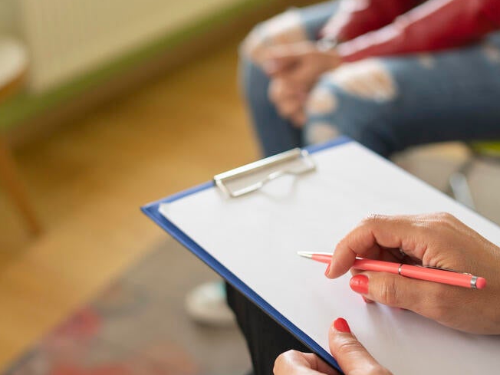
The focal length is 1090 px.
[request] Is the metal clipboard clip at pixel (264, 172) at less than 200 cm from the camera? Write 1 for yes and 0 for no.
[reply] 1
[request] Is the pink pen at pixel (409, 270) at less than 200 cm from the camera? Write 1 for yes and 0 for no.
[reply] 1
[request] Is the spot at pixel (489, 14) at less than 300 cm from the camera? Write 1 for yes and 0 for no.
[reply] 1
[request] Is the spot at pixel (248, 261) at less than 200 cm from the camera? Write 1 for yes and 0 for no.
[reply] 1
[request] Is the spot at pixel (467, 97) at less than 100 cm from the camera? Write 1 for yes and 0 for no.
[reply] 0
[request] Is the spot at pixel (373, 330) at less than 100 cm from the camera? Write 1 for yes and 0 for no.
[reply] 1
